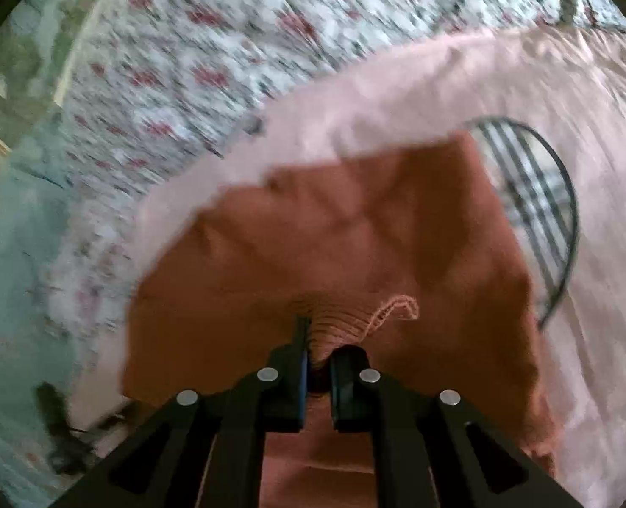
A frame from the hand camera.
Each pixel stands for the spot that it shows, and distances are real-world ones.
Give an estimate of the distance between pixel (193, 59) and pixel (480, 385). 0.438 m
Between pixel (480, 385) and the orange garment at pixel (361, 241), which is further from where the shot was taken? the orange garment at pixel (361, 241)
Which is farther out, pixel (258, 102) or pixel (281, 213)? pixel (258, 102)
pixel (341, 84) vs pixel (241, 405), which is further away pixel (341, 84)
How far away does pixel (193, 59) sit from the point where this was shot? 0.254 m
